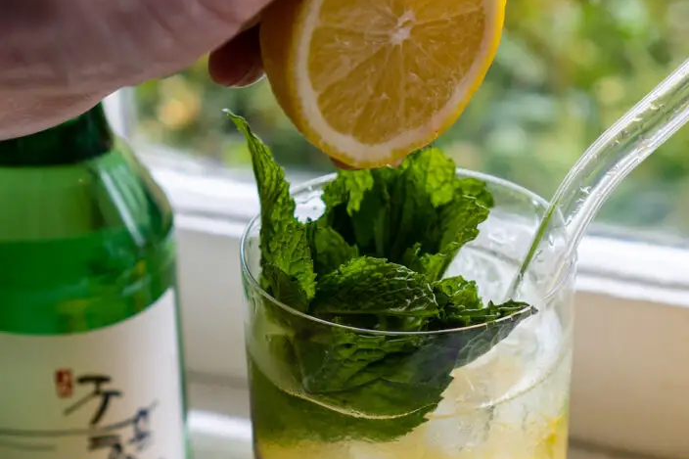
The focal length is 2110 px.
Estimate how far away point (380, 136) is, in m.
0.46
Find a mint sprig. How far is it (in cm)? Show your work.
Position in the image: (369, 296)
Edge pixels: (336, 436), (411, 155)
Size in the image = √((411 − 336)² + (436 − 155)²) = 291 px
True size ≈ 6.3 cm
Distance from the camera = focal length × true size / size in the image = 2110 × 6.3 / 291 = 45.7 cm
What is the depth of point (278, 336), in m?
0.47
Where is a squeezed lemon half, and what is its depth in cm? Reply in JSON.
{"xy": [391, 39], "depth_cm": 45.6}
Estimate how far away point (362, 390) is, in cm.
45.2
